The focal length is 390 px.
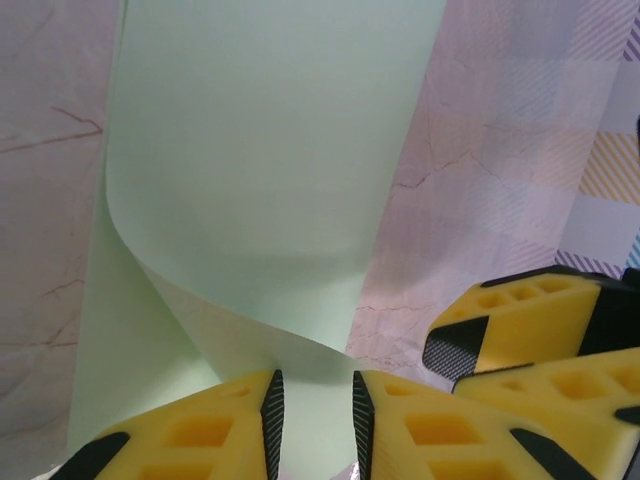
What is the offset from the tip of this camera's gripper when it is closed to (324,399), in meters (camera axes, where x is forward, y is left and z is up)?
(0.049, -0.003, -0.022)

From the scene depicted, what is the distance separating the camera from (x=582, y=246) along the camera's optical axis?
513 mm

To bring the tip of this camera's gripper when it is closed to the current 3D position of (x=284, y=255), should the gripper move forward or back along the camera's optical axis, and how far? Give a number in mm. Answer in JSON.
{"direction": "forward", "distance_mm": 19}

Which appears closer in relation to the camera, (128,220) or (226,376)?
(128,220)

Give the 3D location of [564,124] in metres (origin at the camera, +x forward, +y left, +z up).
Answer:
(0.335, -0.216, 0.101)

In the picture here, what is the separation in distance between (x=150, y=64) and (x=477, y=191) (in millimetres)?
192

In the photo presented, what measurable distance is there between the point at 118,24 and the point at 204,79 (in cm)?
1.8

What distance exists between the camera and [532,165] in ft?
0.964

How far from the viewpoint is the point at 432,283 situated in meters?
0.209

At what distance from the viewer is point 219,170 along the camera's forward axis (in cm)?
8.8

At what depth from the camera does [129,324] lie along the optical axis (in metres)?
0.082

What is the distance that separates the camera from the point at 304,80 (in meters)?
0.098

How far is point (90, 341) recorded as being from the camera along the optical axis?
7.7 centimetres

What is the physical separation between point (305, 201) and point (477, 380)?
68 millimetres

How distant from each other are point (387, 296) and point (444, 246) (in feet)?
0.175

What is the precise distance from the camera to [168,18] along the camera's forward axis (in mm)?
70

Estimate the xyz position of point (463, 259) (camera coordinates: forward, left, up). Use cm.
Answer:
(23.7, -9.0, -1.1)

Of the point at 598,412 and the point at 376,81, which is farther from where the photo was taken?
the point at 376,81

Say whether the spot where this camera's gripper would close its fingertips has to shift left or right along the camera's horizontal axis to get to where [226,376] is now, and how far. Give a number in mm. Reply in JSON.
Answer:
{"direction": "left", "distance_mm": 24}

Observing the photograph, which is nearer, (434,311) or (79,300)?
(79,300)

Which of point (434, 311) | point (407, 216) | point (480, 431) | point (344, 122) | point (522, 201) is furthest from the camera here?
point (522, 201)

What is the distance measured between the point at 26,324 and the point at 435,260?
6.93 inches

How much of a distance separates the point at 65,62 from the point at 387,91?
3.65 inches

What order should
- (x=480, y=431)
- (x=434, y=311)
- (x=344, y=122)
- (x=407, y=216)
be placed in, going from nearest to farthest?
(x=480, y=431) < (x=344, y=122) < (x=407, y=216) < (x=434, y=311)

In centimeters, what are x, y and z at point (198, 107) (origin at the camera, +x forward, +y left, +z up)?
(7.9, 2.4, 2.7)

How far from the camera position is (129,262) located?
0.078 metres

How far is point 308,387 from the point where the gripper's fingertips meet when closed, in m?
0.040
